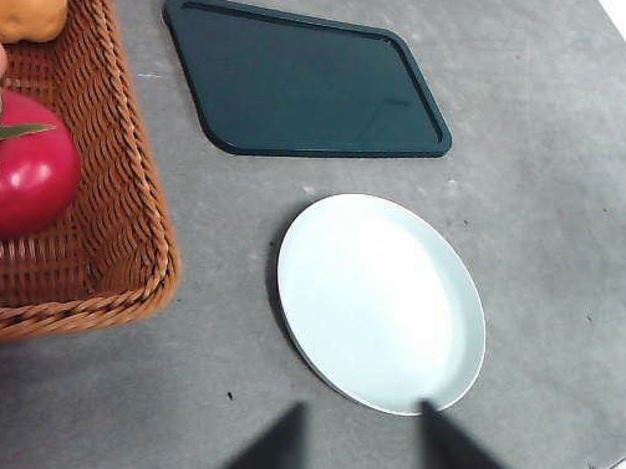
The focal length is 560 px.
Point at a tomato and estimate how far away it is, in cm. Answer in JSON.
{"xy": [13, 168], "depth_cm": 27.5}
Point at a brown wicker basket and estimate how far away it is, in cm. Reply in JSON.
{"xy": [125, 193], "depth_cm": 32.3}
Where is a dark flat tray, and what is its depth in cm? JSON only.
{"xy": [306, 82], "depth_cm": 52.5}
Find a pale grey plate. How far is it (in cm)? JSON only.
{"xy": [380, 299], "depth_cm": 44.7}
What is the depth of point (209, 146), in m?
0.437
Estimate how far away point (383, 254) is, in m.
0.471
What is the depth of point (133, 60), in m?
0.437
